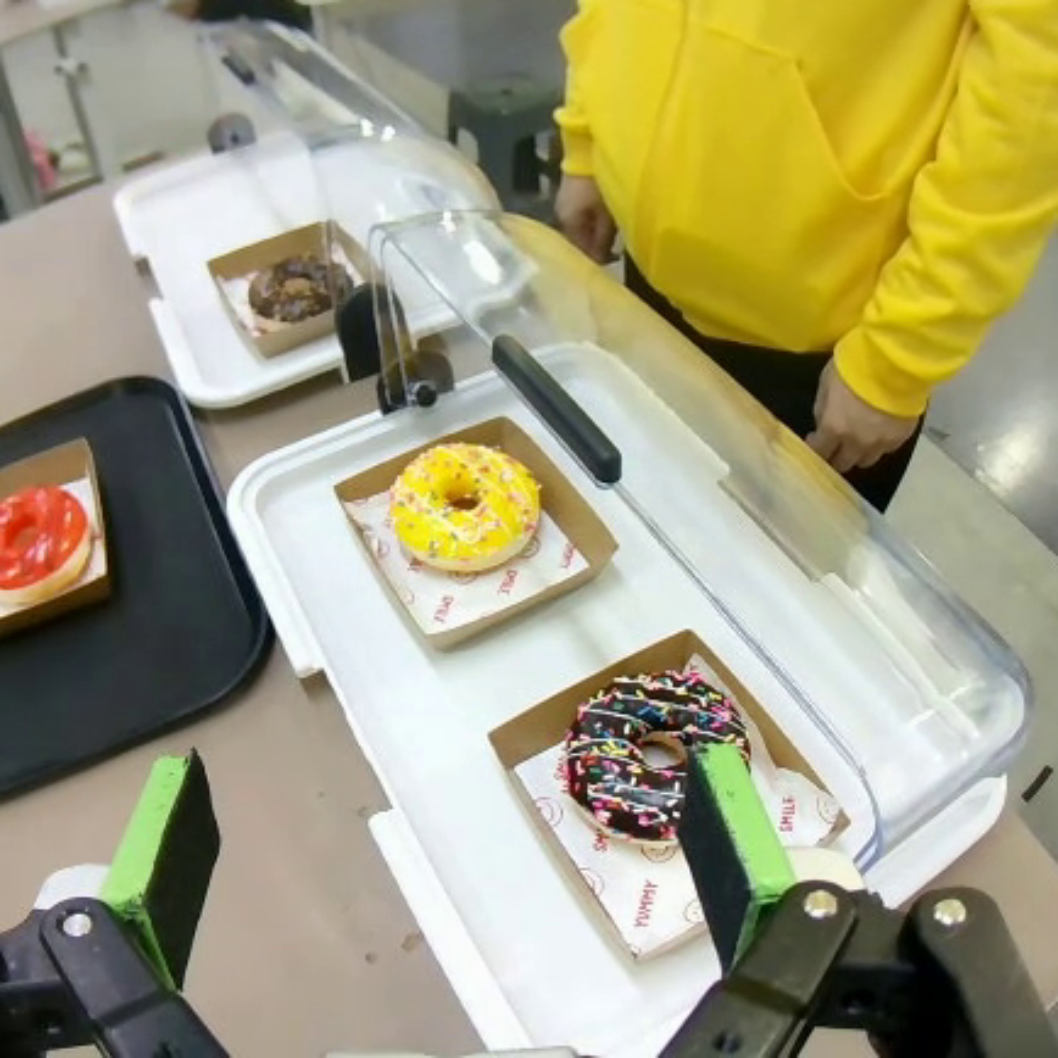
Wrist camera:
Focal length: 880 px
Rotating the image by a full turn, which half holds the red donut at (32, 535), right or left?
left

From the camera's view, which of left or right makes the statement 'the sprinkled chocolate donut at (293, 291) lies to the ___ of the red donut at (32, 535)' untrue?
left

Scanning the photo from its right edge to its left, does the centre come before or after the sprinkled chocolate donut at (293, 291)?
before

